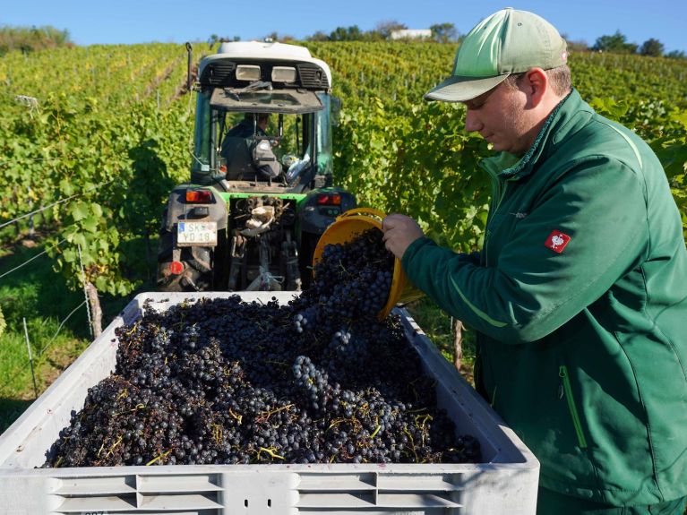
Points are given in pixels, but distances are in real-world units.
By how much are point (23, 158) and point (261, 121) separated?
15.8ft

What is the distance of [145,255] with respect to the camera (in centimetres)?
682

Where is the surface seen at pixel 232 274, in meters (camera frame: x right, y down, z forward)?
(-0.96, 0.15, 4.72)

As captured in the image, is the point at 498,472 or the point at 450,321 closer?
the point at 498,472

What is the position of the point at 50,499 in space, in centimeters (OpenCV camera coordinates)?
(-66, 55, 124)

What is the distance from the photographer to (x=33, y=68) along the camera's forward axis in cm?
3703

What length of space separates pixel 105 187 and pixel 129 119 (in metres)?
6.13

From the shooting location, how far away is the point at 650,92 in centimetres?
3091

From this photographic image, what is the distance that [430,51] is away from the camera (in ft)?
145

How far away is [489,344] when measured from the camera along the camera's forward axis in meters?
1.74

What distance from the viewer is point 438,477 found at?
1304 millimetres

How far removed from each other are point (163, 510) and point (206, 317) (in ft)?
3.76

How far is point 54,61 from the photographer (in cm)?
4116

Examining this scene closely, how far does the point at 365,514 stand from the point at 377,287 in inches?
29.0

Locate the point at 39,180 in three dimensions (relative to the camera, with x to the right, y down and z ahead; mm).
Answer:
(-4783, -1213, 8633)

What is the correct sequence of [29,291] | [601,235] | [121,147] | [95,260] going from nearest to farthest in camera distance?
1. [601,235]
2. [95,260]
3. [29,291]
4. [121,147]

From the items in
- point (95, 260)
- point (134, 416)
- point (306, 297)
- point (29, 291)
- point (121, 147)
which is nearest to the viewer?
point (134, 416)

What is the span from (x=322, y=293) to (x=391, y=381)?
1.34 ft

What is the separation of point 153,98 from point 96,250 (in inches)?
1155

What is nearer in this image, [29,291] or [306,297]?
[306,297]

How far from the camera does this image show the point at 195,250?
14.2 feet

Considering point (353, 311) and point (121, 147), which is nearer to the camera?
point (353, 311)

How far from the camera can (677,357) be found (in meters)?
1.44
